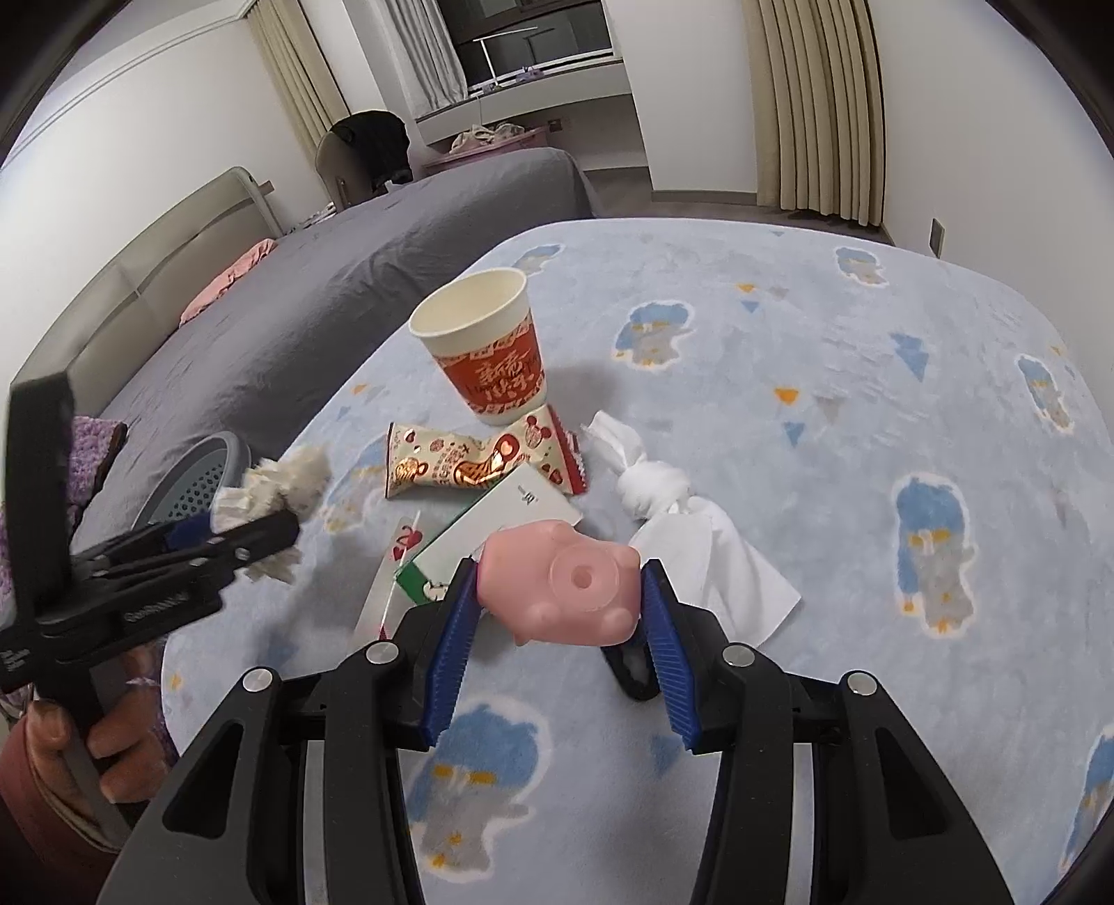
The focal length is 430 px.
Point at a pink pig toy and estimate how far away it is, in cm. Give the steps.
Location: (561, 585)
Edge pixels: (478, 579), (639, 586)
Apparent size = sqrt((639 - 478)**2 + (586 - 579)**2) = 161 px
Physical size ~ 4.2 cm
Depth = focal length * physical size / apparent size = 430 * 4.2 / 161 = 11.2 cm
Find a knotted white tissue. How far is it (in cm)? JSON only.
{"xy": [668, 500], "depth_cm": 17.8}
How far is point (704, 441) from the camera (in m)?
0.221
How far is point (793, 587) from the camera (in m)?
0.160
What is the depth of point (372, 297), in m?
0.620
